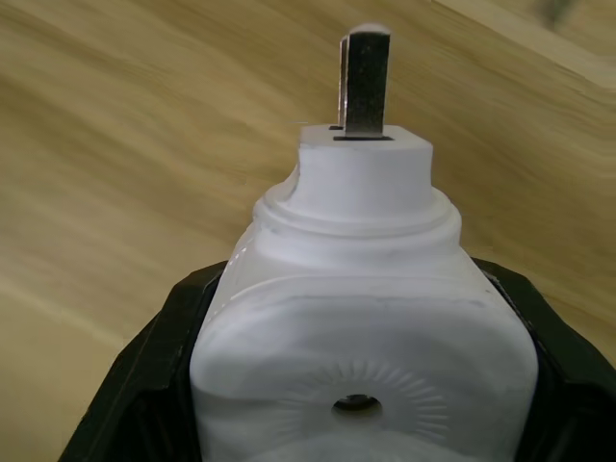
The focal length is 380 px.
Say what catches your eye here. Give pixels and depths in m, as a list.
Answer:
- mosquito repellent heater [361,290]: 0.058 m

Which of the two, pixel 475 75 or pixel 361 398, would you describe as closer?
pixel 361 398

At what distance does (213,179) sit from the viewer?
125 mm

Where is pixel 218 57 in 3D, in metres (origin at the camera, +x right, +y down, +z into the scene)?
(-0.028, -0.056, 0.119)

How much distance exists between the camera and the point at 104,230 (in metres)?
0.13

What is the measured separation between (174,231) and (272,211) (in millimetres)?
72

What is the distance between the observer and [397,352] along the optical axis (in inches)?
2.29

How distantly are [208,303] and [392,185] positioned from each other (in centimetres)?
4.0

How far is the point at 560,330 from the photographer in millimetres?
64

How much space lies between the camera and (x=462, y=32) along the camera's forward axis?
11.6cm

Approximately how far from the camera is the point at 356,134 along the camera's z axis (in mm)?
70

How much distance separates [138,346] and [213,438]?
20 millimetres

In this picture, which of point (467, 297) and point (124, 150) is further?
point (124, 150)

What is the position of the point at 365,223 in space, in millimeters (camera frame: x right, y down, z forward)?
(10, -1, 62)

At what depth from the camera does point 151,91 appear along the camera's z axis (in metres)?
0.12

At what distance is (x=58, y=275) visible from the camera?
0.14 meters

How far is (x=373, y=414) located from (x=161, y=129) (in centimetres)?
10.6
